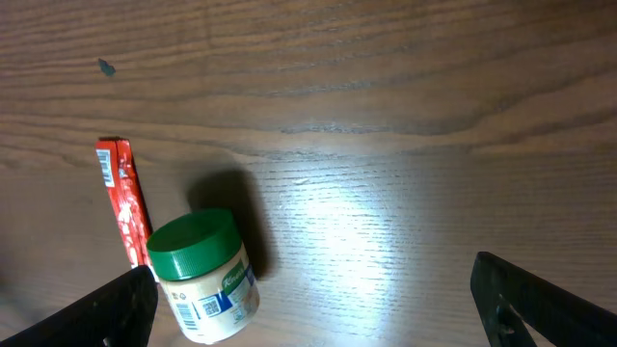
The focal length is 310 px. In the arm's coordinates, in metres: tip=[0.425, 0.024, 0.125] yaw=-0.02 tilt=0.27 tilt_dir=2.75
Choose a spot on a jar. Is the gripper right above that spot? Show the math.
Jar: at (196, 247)
Going straight down, the gripper lands at: (354, 161)
Error right in the image ≈ -0.098 m
Error up in the image ≈ -0.053 m
Image right, in the arm's axes = (cos(yaw), sin(yaw)) = (cos(-0.02), sin(-0.02)) = (1.000, -0.020)
Image up, in the arm's axes = (-sin(yaw), cos(yaw)) = (0.020, 1.000)
Move = error right · image right + error up · image up = -0.098 · (1.000, -0.020) + (-0.053) · (0.020, 1.000) = (-0.099, -0.051) m
Goal = tip + move = (0.425, 0.024) + (-0.099, -0.051) = (0.326, -0.027) m
Length of the move = √((-0.099)² + (-0.051)²) = 0.111 m
Lined up (within 0.02 m)? 0.111 ≥ 0.02, so no
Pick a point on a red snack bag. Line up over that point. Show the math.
Red snack bag: at (114, 153)
Going straight down, the gripper lands at: (354, 161)
Error right in the image ≈ -0.205 m
Error up in the image ≈ -0.008 m (as if seen from straight overhead; perspective puts the point's pixel above the landing spot)
Image right, in the arm's axes = (cos(yaw), sin(yaw)) = (cos(-0.02), sin(-0.02)) = (1.000, -0.020)
Image up, in the arm's axes = (-sin(yaw), cos(yaw)) = (0.020, 1.000)
Move = error right · image right + error up · image up = -0.205 · (1.000, -0.020) + (-0.008) · (0.020, 1.000) = (-0.205, -0.004) m
Goal = tip + move = (0.425, 0.024) + (-0.205, -0.004) = (0.220, 0.020) m
Length of the move = √((-0.205)² + (-0.004)²) = 0.205 m
Lined up before the move (within 0.02 m)? 0.205 ≥ 0.02, so no
